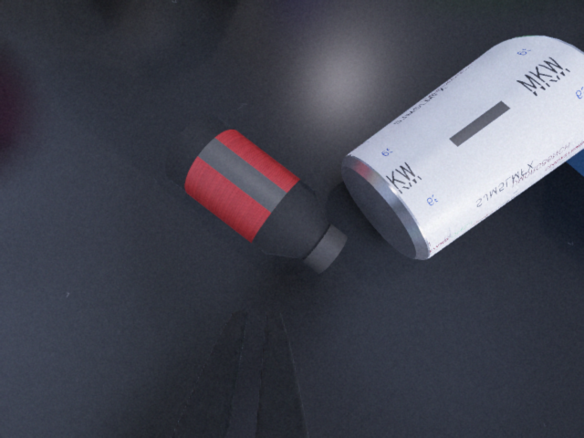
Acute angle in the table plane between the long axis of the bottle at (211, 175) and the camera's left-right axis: 37°
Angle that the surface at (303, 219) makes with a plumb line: 56°
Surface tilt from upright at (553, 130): 71°
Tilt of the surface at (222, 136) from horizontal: 40°
